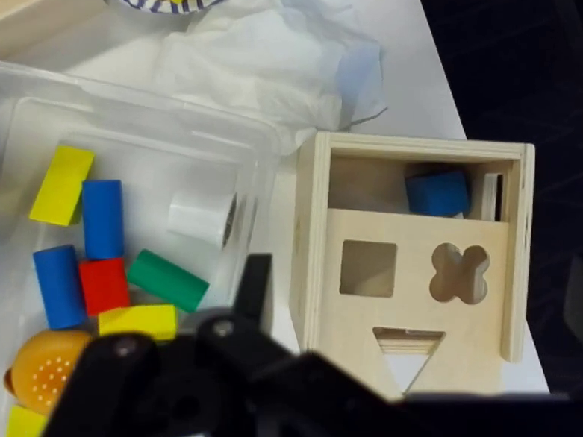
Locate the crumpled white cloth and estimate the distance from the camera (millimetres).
(275, 54), 415 millimetres

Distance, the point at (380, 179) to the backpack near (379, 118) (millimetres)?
I don't see a backpack.

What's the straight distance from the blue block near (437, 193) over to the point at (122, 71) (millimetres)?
Approximately 269 millimetres.

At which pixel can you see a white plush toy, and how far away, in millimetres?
There isn't a white plush toy in this view.

